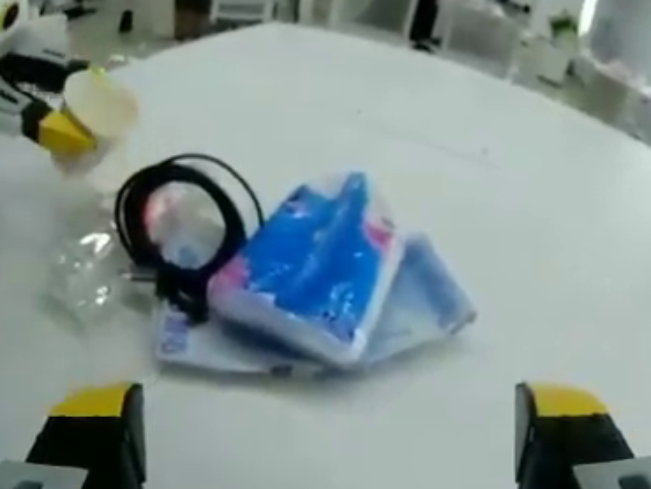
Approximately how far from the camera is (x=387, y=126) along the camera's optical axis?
509mm

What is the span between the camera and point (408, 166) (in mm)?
427

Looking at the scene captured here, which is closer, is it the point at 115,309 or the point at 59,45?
the point at 115,309

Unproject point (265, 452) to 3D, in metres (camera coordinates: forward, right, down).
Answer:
(0.182, -0.033, 0.115)

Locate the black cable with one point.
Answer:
(177,226)

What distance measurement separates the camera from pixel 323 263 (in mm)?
238

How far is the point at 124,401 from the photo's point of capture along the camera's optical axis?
93mm

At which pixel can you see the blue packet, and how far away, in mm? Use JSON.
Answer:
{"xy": [318, 260], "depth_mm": 240}

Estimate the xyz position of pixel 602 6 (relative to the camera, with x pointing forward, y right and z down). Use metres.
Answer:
(3.421, 4.006, -3.351)

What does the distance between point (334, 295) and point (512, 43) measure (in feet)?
7.28

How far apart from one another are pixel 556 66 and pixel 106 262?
12.221 feet

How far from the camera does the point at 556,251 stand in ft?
1.12

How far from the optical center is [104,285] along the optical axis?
0.24 meters

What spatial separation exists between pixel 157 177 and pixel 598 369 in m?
0.38

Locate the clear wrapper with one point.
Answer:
(85,274)

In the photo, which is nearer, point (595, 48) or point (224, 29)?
point (224, 29)

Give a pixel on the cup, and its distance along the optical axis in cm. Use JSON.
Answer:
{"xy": [101, 103], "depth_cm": 25.0}

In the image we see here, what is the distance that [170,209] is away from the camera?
266mm

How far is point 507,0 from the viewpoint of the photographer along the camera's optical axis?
13.234 ft

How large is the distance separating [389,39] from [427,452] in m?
2.31

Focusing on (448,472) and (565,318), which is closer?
(448,472)
